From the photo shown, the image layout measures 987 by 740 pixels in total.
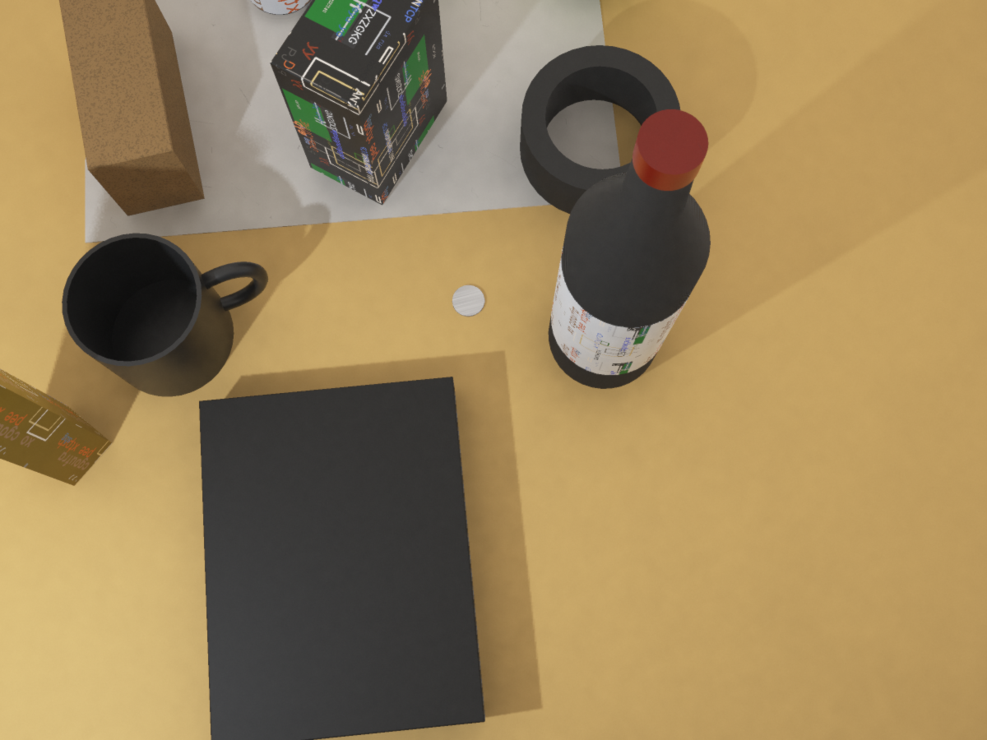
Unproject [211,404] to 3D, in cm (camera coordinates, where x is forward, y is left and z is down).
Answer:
(70.2, 18.1, 2.2)

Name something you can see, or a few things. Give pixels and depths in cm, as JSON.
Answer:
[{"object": "box", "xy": [363, 87], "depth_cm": 63.5}, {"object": "mug", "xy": [153, 310], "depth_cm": 75.4}]

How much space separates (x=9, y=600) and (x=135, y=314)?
8.05 inches

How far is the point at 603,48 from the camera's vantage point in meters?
0.75

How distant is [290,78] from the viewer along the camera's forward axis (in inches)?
25.39

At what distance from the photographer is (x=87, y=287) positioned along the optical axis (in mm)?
696

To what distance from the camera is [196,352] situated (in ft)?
2.27

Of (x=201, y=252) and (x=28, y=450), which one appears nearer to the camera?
(x=28, y=450)

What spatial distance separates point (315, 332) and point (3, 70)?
31.0cm

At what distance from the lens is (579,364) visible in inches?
27.68

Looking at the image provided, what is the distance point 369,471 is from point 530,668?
163mm

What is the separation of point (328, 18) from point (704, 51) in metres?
0.30

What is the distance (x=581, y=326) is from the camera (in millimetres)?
629

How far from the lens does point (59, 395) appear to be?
2.439 feet

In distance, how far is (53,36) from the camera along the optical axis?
2.653ft

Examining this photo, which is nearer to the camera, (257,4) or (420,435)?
(420,435)

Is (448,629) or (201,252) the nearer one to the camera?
(448,629)

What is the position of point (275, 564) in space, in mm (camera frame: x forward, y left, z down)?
(677, 135, 120)
